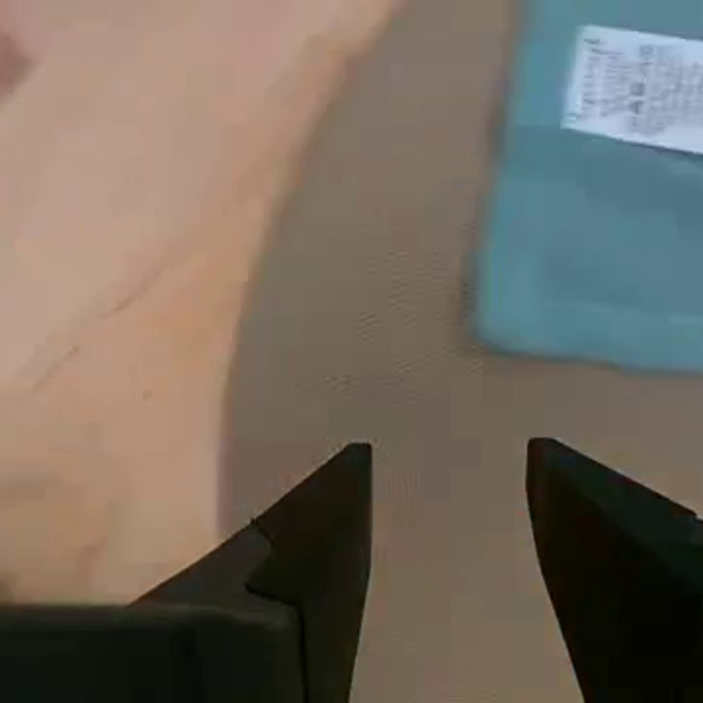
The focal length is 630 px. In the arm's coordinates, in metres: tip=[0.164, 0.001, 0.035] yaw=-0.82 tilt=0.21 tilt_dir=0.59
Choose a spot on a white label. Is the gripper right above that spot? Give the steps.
White label: at (666, 88)
Where the gripper would land: (428, 407)
Gap right in the image ≈ 0.055 m
Gap up in the image ≈ 0.076 m
Image right, in the arm's axes = (cos(yaw), sin(yaw)) = (cos(-0.82), sin(-0.82)) = (0.682, -0.731)
Image up, in the arm's axes = (-sin(yaw), cos(yaw)) = (0.731, 0.682)
Move = gap right · image right + gap up · image up = 0.055 · (0.682, -0.731) + 0.076 · (0.731, 0.682) = (0.093, 0.012) m
Goal = tip + move = (0.164, 0.001) + (0.093, 0.012) = (0.257, 0.013) m
Length of the move = √(0.093² + 0.012²) = 0.094 m
Lined up (within 0.02 m)? 0.094 ≥ 0.02, so no
